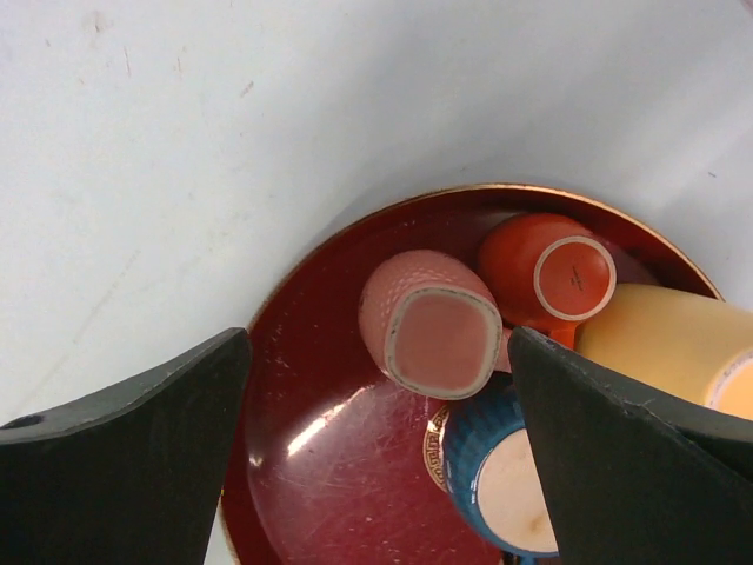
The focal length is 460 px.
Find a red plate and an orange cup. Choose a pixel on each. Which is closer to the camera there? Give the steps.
Red plate: pixel (331, 485), depth ~ 27.1 cm
Orange cup: pixel (550, 277), depth ~ 20.7 cm
Comparison: 20.7 < 27.1
Closer to the camera: orange cup
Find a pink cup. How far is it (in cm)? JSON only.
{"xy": [430, 323], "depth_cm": 17.3}
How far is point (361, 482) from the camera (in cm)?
27.2
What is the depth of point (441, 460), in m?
0.263
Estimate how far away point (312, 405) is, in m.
0.265
